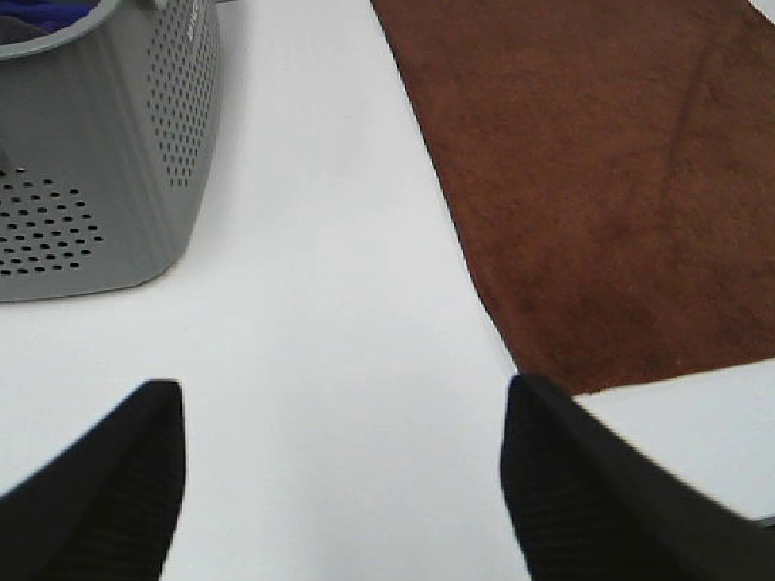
Lining the jaws up with the grey perforated basket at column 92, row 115 requires a translation of 4.8 inches to the left and 0.2 inches up.
